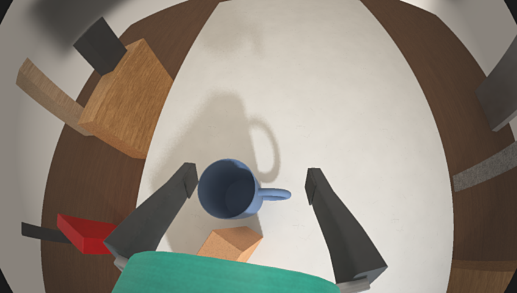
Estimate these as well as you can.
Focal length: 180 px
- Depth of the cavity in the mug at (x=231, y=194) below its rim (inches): 3.8
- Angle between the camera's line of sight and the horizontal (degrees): 65
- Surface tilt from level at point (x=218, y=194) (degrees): 87
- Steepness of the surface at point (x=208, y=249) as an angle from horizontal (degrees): 0
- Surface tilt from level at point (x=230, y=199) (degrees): 0
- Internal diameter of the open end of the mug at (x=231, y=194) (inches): 2.9
